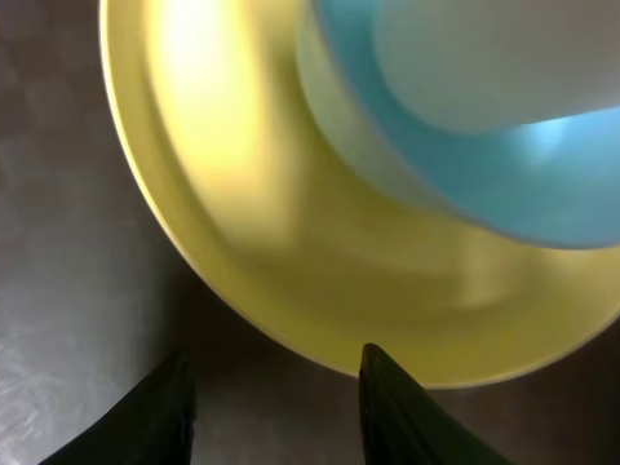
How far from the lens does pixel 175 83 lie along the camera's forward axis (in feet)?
0.366

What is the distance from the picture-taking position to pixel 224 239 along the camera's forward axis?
115mm

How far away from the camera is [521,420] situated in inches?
5.90

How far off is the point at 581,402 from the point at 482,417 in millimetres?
41

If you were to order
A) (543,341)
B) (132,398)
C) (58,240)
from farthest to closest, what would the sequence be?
(543,341) → (58,240) → (132,398)

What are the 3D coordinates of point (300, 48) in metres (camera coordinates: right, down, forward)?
(-0.003, -0.053, 0.120)

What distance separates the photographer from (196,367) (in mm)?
117

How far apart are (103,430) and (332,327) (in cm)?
7.2

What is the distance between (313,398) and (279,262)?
43 millimetres

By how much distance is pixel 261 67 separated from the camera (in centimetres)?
12.1

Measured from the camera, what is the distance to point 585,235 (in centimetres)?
10.5

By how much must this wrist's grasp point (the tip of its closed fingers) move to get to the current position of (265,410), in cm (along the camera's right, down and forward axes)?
(-0.4, 1.8, 2.8)

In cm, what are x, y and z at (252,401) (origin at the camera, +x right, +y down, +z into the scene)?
(-1.7, 4.9, 12.1)

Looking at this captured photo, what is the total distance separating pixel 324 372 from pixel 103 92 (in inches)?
4.09

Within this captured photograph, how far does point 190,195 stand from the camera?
112 millimetres

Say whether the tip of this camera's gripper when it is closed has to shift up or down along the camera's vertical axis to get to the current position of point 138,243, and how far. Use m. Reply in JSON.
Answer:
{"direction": "up", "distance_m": 0.031}

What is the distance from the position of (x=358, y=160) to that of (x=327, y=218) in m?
0.019

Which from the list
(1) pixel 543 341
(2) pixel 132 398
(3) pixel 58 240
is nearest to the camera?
(2) pixel 132 398

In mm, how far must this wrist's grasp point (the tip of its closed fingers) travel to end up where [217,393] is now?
32

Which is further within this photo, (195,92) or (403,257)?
(403,257)

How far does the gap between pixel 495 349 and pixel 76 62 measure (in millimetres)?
145

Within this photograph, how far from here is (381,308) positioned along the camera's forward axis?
0.426 ft

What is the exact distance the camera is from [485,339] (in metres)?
0.131

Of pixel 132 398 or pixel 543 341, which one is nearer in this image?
pixel 132 398

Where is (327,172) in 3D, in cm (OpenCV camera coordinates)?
(0.5, -1.8, 12.7)

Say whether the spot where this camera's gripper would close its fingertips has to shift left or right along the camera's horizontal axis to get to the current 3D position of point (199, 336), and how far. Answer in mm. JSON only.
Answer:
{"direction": "left", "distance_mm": 22}

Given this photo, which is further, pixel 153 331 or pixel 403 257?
pixel 403 257
